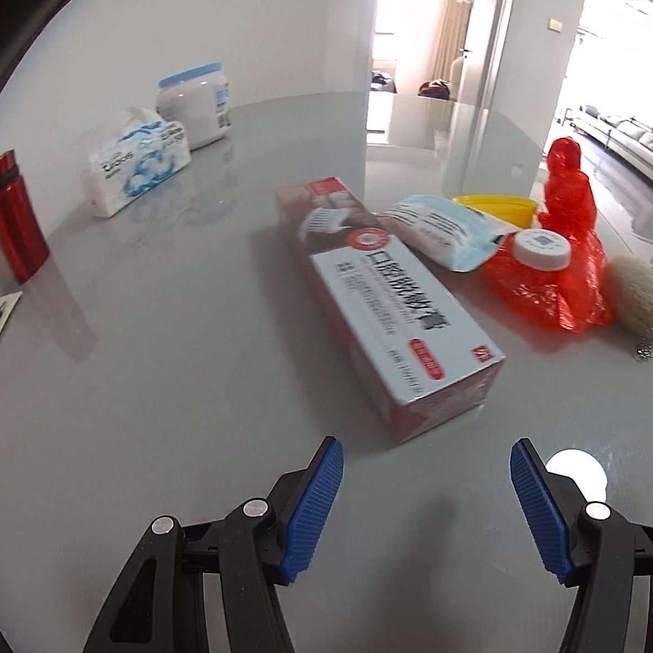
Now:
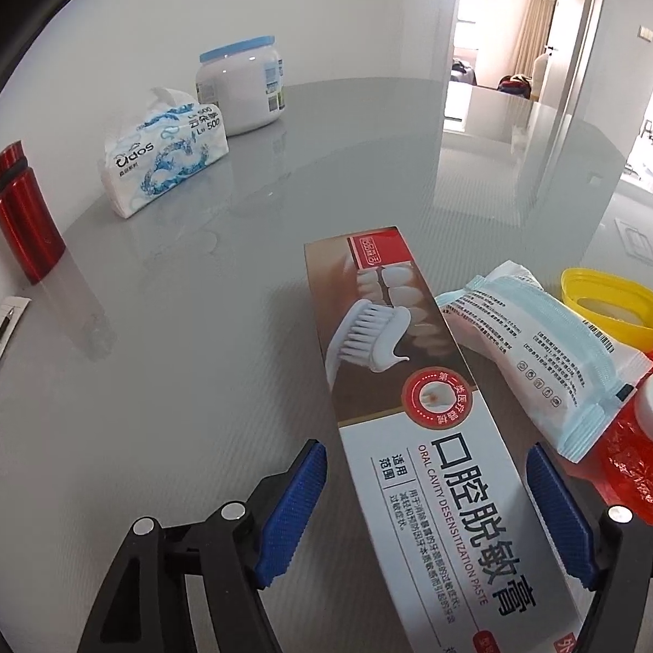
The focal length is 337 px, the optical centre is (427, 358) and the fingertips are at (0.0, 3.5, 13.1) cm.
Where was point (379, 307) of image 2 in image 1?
[328, 210]
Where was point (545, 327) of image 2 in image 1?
[437, 210]
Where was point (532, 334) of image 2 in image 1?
[427, 214]
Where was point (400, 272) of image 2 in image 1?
[340, 195]
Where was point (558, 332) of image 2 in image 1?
[445, 211]
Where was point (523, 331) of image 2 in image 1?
[421, 214]
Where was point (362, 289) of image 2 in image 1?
[317, 204]
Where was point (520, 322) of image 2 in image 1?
[420, 211]
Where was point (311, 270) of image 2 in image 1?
[281, 200]
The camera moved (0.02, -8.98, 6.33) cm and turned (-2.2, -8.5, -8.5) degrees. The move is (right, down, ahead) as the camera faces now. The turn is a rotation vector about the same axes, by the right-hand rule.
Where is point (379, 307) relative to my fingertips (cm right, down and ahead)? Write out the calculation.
Match in image 1: (328, 210)
Lens distortion: too large to triangulate
Estimated depth ≈ 13.7 cm
Right of the camera = (x - centre x) × depth / focal length = (379 - 427) × 13.7 / 337 = -2.0 cm
Down from the camera = (y - centre y) × depth / focal length = (307 - 358) × 13.7 / 337 = -2.1 cm
Offset = (right, down, depth) - fingertips = (-2.0, -2.1, 13.7) - (0.0, 3.5, 13.1) = (-2.0, -5.6, 0.6) cm
Between the fingers? no
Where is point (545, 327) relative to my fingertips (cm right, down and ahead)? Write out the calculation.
Match in image 1: (437, 210)
Lens distortion: too large to triangulate
Estimated depth ≈ 14.1 cm
Right of the camera ≈ 5.2 cm
Down from the camera ≈ -1.4 cm
Offset = (right, down, depth) - fingertips = (5.2, -1.4, 14.1) - (0.0, 3.5, 13.1) = (5.2, -4.9, 1.0) cm
Between the fingers? no
